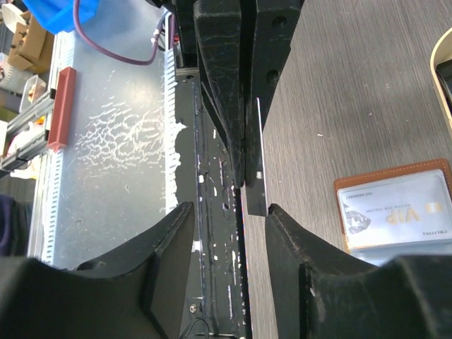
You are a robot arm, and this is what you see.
The card holder at (425, 166) and the credit card at (396, 210): distance? Use centimetres. Answer in a sentence.
Measured in 3D, the distance from the card holder at (425, 166) to the credit card at (396, 210) is 4.9 cm.

3.6 cm of clearance, enough for the credit card at (396, 210)?
No.

